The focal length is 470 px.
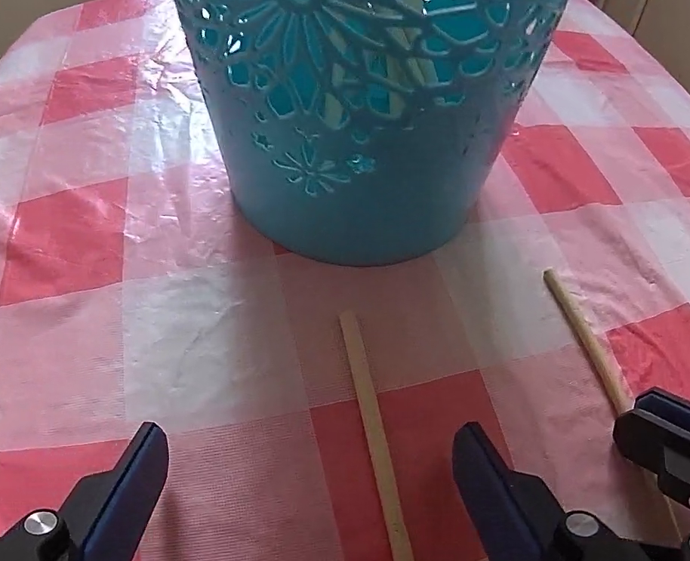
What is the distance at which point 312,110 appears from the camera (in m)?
0.10

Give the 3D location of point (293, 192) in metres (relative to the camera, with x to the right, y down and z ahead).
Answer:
(-0.015, -0.025, 0.131)

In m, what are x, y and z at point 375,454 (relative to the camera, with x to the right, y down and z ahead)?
(0.009, 0.048, 0.122)

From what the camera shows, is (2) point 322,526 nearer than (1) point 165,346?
Yes

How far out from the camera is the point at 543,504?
7.8 cm

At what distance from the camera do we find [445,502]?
11.6 centimetres

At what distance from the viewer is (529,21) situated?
0.280 feet

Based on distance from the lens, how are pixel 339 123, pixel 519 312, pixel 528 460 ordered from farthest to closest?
pixel 519 312 → pixel 528 460 → pixel 339 123

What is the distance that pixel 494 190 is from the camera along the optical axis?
18.5 centimetres

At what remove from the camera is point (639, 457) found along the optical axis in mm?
116

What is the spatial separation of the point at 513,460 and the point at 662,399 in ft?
0.18

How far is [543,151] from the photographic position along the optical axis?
203 mm

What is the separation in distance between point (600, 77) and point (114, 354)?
0.32 m

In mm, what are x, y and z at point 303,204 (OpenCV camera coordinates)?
(-12, -22, 134)

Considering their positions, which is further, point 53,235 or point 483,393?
point 53,235

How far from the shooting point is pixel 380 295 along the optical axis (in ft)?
0.50

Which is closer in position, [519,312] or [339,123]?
[339,123]

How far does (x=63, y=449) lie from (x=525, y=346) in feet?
0.49

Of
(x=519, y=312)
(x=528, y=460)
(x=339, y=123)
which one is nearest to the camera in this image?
(x=339, y=123)

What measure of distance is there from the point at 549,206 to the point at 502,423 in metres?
0.10

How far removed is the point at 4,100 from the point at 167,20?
117 millimetres

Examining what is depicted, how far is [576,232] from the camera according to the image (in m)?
0.18

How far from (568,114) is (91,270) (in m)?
0.24
